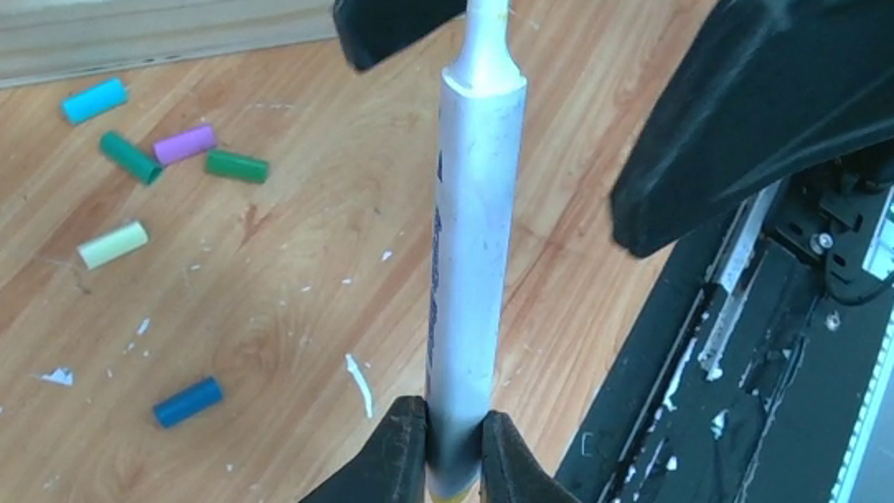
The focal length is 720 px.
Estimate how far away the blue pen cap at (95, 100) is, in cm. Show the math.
Physical size ~ 3.1 cm
Edges: (65, 114), (125, 87)
Apparent size = sqrt((125 - 65)**2 + (114 - 87)**2) = 66 px
Distance from the camera = focal length * physical size / apparent size = 720 * 3.1 / 66 = 33.8 cm
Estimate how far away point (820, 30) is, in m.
0.084
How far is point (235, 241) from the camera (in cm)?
36.0
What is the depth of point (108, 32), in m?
0.339
